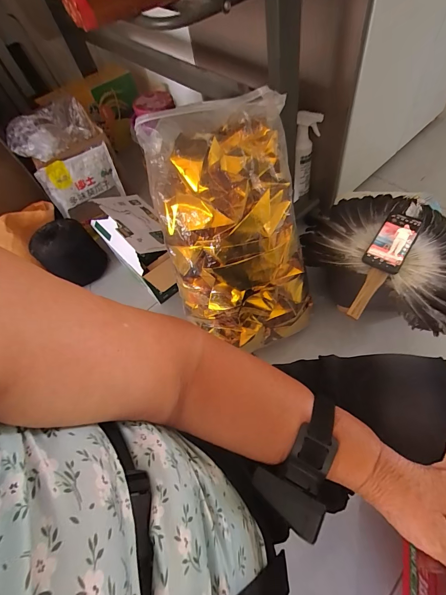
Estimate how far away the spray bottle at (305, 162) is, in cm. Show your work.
Endpoints: (309, 111), (305, 195)
Actual size ≈ 24.0 cm
Size in the image = √((309 − 305)² + (195 − 111)²) = 84 px
Focal length ≈ 310 px
Distance = focal length × actual size / size in the image = 310 × 24.0 / 84 = 88.6 cm
